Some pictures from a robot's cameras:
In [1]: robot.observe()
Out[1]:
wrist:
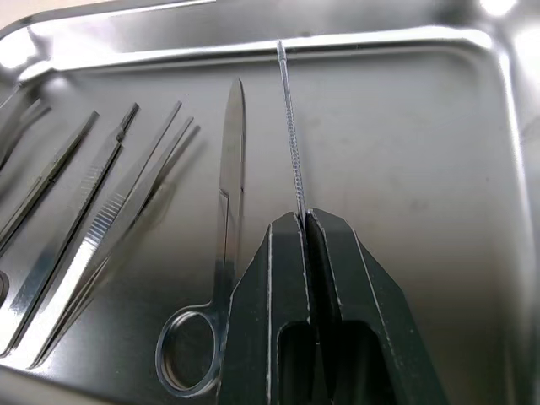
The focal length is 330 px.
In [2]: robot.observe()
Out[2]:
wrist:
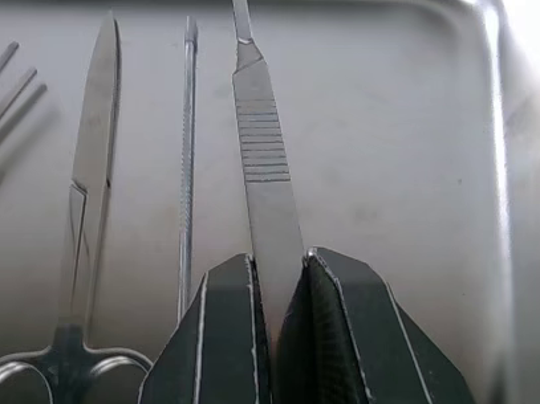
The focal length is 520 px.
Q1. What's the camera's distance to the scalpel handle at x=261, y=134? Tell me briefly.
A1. The camera is 109 millimeters from the scalpel handle at x=261, y=134.

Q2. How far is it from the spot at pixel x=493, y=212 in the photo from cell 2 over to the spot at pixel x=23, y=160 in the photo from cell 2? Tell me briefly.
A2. Estimated: 116 millimeters.

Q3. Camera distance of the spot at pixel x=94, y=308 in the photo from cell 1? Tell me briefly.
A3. Depth: 116 millimeters.

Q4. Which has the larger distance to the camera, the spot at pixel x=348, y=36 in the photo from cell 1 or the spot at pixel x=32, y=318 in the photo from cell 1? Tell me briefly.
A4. The spot at pixel x=348, y=36 in the photo from cell 1 sits farther back.

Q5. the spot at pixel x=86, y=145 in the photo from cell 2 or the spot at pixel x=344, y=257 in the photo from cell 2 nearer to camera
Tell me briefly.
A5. The spot at pixel x=344, y=257 in the photo from cell 2 is nearer.

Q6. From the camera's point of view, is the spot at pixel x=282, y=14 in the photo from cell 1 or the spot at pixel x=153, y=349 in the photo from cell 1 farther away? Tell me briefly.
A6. The spot at pixel x=282, y=14 in the photo from cell 1 is farther.

